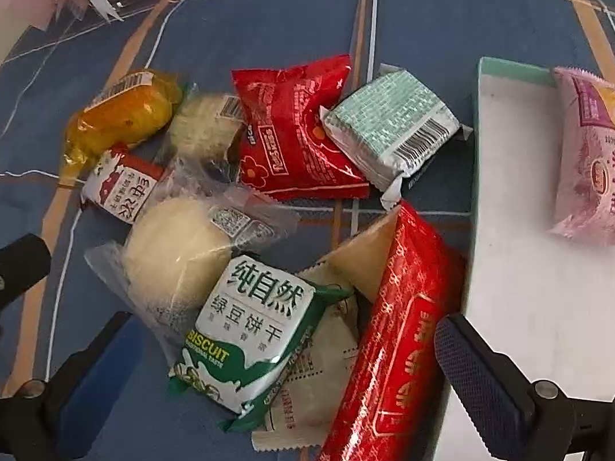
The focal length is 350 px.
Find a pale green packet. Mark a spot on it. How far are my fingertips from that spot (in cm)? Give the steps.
Where the fingertips would meet: pixel (288, 307), depth: about 12.9 cm
Pale green packet: pixel (258, 317), depth: about 13.5 cm
Ahead = object depth - fingertip depth = 13.5 - 12.9 = 0.6 cm
Right of the fingertips: about -1.2 cm
Down from the fingertips: about 0.6 cm
Total distance = sqrt(ahead^2 + right^2 + down^2) = sqrt(0.6^2 + (-1.2)^2 + 0.6^2) = 1.5 cm
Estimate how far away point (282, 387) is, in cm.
14.5
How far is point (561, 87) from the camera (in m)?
0.148
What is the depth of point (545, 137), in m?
0.171
